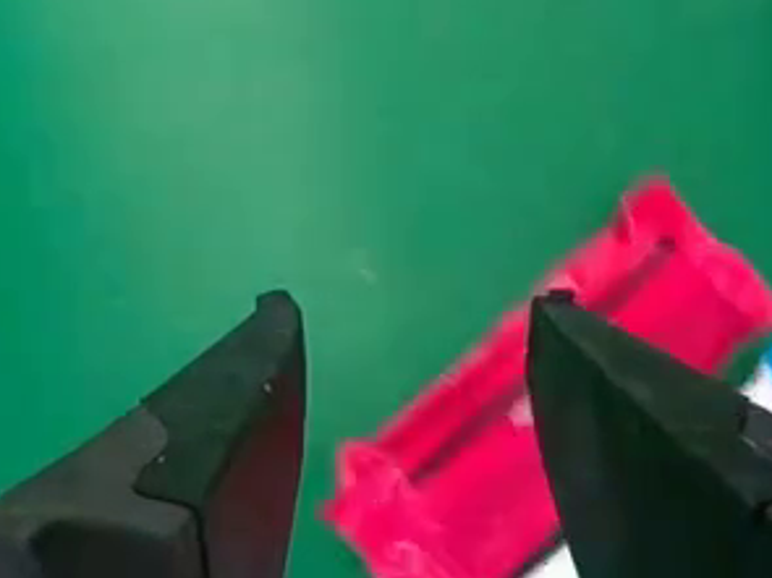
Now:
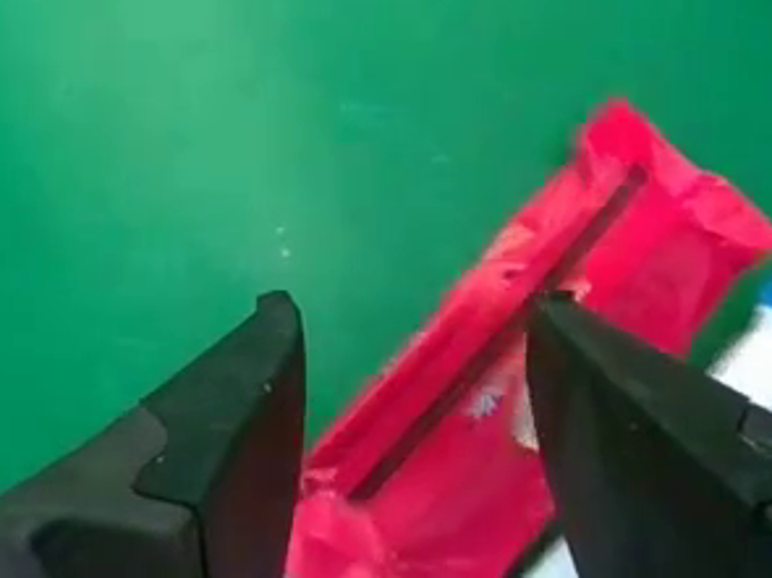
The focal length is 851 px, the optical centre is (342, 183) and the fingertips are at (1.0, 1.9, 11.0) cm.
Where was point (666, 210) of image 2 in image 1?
[690, 277]
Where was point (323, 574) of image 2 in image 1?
[380, 542]
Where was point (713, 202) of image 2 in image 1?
[728, 274]
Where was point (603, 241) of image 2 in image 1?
[635, 299]
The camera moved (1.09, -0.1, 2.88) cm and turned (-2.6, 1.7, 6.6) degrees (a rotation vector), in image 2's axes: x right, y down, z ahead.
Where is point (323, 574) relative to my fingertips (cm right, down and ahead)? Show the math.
Same point in image 1: (380, 542)
Lens distortion: small
Corrected for the turn = (380, 542) rotated by (2.6, -1.7, -6.6) degrees = (392, 492)
Shift in y = 492 - 574 = -82 px
Pixels from centre = 492 - 183 = 309 px
Depth = (focal length * move down - pixels from centre * move ahead) / shift = (851 * (-0.1) - 309 * 2.88) / (-82) = (-85.1 - 889.92) / (-82) = -975.02 / (-82) = 11.9 cm
Right of the camera = (x - centre x) * depth / focal length = (323 - 342) * 11.9 / 851 = -0.3 cm
Down from the camera = (y - centre y) * depth / focal length = (574 - 183) * 11.9 / 851 = 5.5 cm
Offset = (right, down, depth) - fingertips = (-0.3, 5.5, 11.9) - (1.0, 1.9, 11.0) = (-1.3, 3.6, 0.9) cm
Would the fingertips close on that exact spot? no
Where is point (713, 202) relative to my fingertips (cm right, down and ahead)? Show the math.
Same point in image 1: (728, 274)
Lens distortion: small, but the shift is too small to rely on once the turn is undone
Depth ≈ 13.9 cm
Right of the camera = (x - centre x) * depth / focal length = (713 - 342) * 13.9 / 851 = 6.1 cm
Down from the camera = (y - centre y) * depth / focal length = (202 - 183) * 13.9 / 851 = 0.3 cm
Offset = (right, down, depth) - fingertips = (6.1, 0.3, 13.9) - (1.0, 1.9, 11.0) = (5.1, -1.6, 2.9) cm
Would the fingertips close on that exact spot? no
